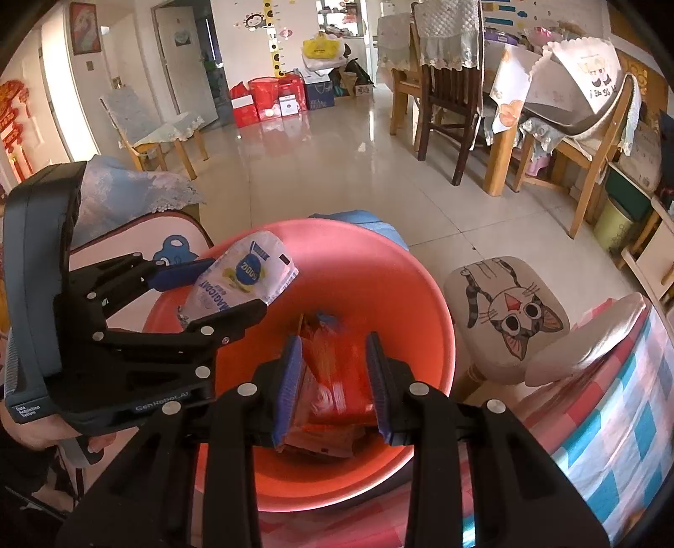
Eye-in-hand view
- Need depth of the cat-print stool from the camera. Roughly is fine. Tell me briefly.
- Somewhere near 15 inches.
